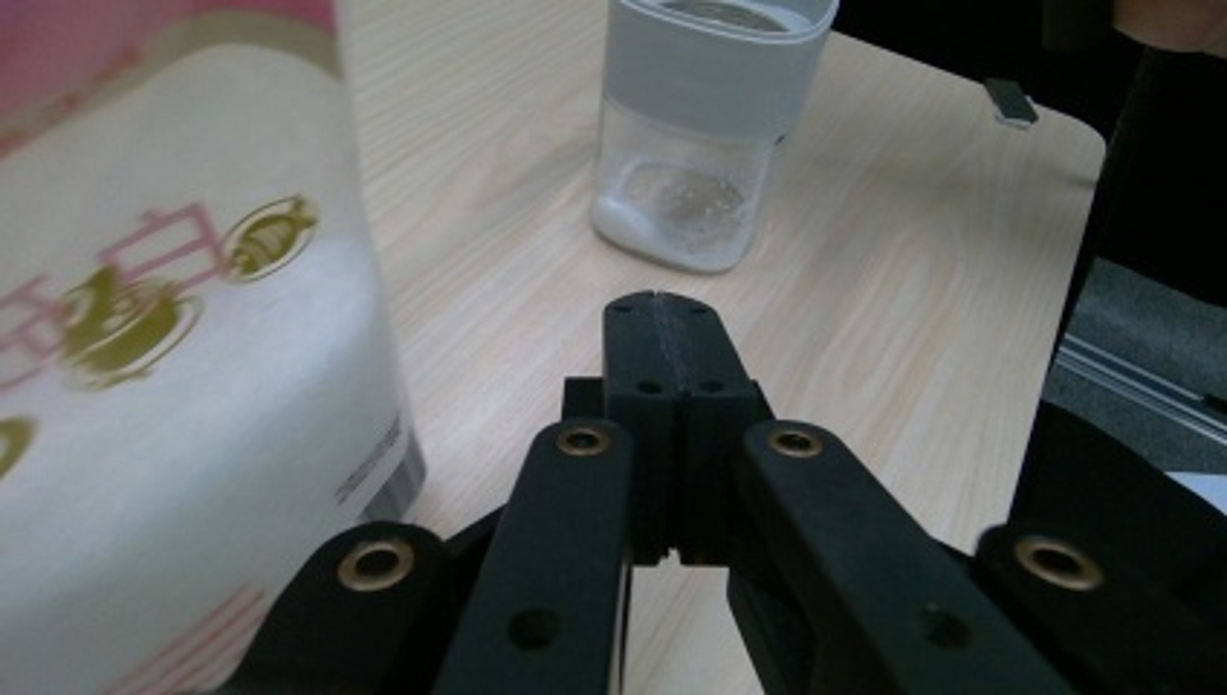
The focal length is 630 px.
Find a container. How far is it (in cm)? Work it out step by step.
Position in the image: (710, 143)
Edge pixels: (600, 121), (784, 139)
Apparent size = √((784 − 600)² + (139 − 121)²) = 185 px
True size ≈ 6.9 cm
Distance from the camera = focal length × true size ÷ apparent size = 630 × 6.9 ÷ 185 = 23.5 cm
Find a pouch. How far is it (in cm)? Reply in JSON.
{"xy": [175, 360], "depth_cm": 8.6}
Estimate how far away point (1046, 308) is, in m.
0.28
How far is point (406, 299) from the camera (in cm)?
24.7
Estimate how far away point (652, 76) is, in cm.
21.1
